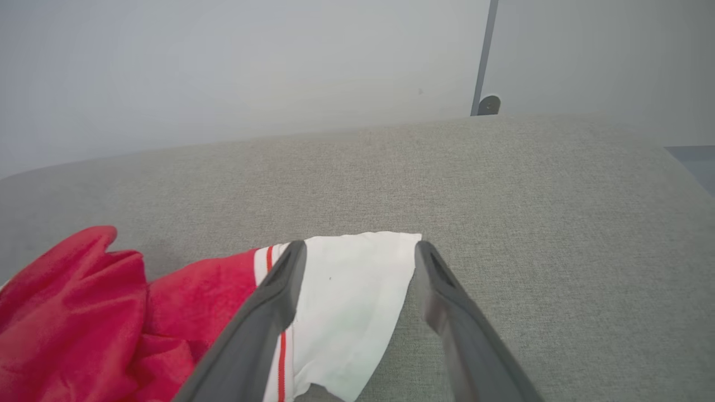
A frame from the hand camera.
Distance between pixel (292,126) and pixel (496,350) please
(Unit: inches) Answer: 22.2 in
Distance between pixel (182,314) and pixel (333,220) please
(Unit: inches) Answer: 5.2 in
Distance between pixel (171,102) and pixel (298,18) please
(Unit: inches) Answer: 11.8 in
Pixel (333,220) and pixel (298,18): which one is nearer to the camera? Answer: Pixel (333,220)
Of the two, pixel (292,126) and pixel (380,281), which is closest to the camera? Answer: Pixel (380,281)
what is distance of pixel (496,350) to the camera
(Unit: inches) Answer: 2.5 in
Estimate how far from the lens pixel (171,102) is. (Unit: inches) Answer: 20.7 in
How far off is pixel (182,314) from whoever took this picture (inches)? Answer: 7.3 in
